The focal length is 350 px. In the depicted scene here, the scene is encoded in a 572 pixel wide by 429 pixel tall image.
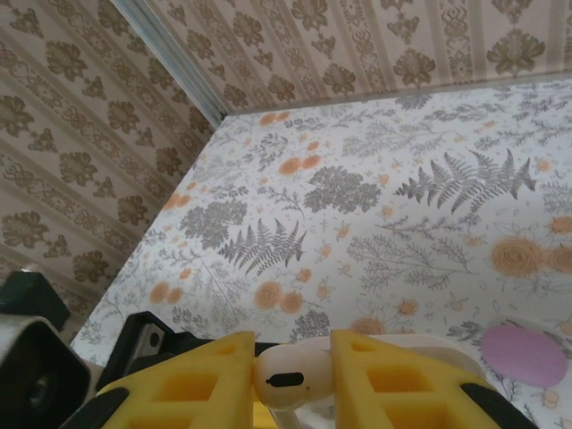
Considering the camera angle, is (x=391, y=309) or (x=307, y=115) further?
(x=307, y=115)

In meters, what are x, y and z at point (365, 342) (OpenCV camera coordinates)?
(0.018, 0.030, 0.082)

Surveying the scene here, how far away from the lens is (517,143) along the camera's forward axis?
425 mm

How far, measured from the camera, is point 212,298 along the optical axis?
51.3 centimetres

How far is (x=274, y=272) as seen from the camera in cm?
48.8

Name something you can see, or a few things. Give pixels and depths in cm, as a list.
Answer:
- white earbud (288, 374): 7.9 cm

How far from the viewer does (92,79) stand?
66.7cm

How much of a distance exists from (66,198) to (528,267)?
0.730m

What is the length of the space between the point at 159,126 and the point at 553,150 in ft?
2.378

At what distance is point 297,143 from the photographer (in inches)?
25.18

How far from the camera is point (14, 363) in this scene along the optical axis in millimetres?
78

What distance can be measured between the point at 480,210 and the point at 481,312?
12.2 cm

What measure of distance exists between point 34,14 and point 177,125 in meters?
0.317

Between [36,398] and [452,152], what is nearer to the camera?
[36,398]

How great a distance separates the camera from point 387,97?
0.601 metres

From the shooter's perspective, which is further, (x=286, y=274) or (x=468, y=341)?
(x=286, y=274)

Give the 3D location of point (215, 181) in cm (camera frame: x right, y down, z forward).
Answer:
(-14.4, -6.4, 69.2)

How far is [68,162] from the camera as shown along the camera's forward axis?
2.129ft
